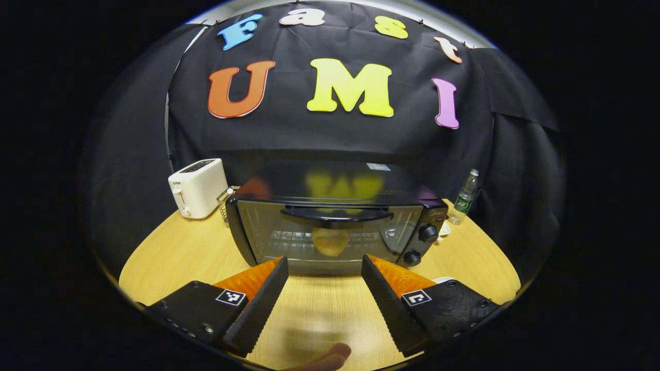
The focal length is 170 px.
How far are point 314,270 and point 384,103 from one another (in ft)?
2.13

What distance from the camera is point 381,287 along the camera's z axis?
0.291ft

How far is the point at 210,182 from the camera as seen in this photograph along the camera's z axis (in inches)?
16.39

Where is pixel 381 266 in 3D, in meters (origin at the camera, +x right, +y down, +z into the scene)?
(0.044, 0.073, 0.117)

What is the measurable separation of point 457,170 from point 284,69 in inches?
36.24

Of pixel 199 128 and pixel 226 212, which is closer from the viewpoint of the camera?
pixel 226 212

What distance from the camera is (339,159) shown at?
593 millimetres

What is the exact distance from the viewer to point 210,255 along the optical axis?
0.28 meters

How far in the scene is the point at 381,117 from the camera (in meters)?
0.55

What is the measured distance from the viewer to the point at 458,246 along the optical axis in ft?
1.06

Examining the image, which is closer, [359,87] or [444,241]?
[444,241]

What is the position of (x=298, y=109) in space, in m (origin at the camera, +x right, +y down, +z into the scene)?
(-0.106, -0.324, 0.522)

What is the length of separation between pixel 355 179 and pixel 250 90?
56.8 cm

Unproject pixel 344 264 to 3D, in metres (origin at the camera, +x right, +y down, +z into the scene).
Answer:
(0.029, 0.149, 0.259)

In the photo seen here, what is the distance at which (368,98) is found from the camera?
522 millimetres

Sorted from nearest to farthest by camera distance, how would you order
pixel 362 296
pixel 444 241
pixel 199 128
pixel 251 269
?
pixel 251 269 → pixel 362 296 → pixel 444 241 → pixel 199 128

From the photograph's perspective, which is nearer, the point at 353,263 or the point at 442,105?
the point at 353,263

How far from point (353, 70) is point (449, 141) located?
53.8 centimetres

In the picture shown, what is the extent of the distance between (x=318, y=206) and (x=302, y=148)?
428mm

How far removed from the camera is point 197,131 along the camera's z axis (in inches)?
19.70

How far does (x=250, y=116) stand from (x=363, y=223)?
587mm

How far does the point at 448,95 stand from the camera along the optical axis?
18.86 inches

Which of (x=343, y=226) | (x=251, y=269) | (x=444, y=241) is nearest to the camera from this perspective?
(x=251, y=269)
